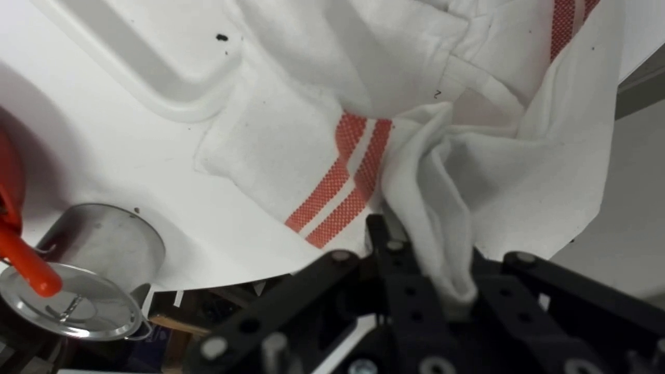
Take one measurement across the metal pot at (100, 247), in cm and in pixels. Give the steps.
Real size: about 10.1 cm
Edge pixels: (69, 336), (93, 204)
Apparent size = sqrt((93 - 69)^2 + (336 - 204)^2) = 134 px
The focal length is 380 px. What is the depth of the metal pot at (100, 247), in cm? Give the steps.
Distance from the camera = focal length * real size / apparent size = 380 * 10.1 / 134 = 28.6 cm
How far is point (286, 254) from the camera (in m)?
0.340
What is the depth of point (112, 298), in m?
0.272
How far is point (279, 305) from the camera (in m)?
0.097
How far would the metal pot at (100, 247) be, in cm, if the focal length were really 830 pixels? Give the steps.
Distance from the camera = focal length * real size / apparent size = 830 * 10.1 / 134 = 62.6 cm
